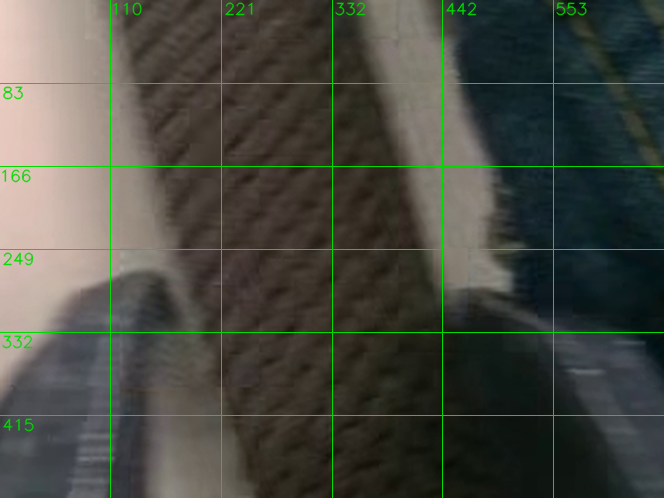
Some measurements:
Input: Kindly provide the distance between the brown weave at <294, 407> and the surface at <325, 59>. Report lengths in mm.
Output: 39
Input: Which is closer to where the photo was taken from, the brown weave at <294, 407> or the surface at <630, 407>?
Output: surface at <630, 407>
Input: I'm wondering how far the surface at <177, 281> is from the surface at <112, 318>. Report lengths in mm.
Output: 13
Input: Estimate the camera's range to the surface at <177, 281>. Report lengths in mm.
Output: 92
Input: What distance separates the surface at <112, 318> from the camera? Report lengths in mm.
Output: 79
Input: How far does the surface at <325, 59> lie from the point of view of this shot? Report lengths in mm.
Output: 96
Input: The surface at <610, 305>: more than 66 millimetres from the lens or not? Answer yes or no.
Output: Yes
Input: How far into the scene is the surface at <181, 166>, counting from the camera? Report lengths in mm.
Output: 93
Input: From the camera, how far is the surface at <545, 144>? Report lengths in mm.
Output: 95
